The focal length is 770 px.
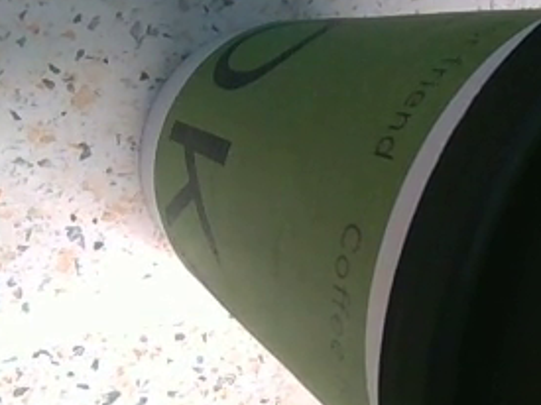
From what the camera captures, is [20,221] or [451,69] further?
[20,221]

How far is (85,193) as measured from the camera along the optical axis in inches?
6.72

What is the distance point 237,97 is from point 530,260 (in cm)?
7.1

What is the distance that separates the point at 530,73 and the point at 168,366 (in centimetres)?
13.2

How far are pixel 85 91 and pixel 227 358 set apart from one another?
0.077 meters

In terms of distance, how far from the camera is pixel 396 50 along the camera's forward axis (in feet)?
0.366

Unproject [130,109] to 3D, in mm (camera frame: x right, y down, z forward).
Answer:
(-29, -20, 171)

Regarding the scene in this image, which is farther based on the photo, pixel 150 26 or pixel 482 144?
pixel 150 26

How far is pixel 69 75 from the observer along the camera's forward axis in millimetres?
162

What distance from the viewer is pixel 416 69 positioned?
4.05 inches

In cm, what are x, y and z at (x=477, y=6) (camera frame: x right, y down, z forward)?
(6.1, -5.8, 21.7)

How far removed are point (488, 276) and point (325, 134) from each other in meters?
0.035

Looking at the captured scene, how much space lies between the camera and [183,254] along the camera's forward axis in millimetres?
164

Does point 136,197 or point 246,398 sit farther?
point 246,398

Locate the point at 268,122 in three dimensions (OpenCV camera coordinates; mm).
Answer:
(0, -13, 125)

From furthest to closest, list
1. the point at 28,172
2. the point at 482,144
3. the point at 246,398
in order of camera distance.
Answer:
the point at 246,398 → the point at 28,172 → the point at 482,144

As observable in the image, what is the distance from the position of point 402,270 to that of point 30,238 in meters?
0.102

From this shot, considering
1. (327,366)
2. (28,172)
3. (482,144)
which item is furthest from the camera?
(28,172)

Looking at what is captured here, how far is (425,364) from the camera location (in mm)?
84

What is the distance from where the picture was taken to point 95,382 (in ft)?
0.601

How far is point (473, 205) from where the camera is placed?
8.1 cm

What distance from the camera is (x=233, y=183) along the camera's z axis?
129 mm
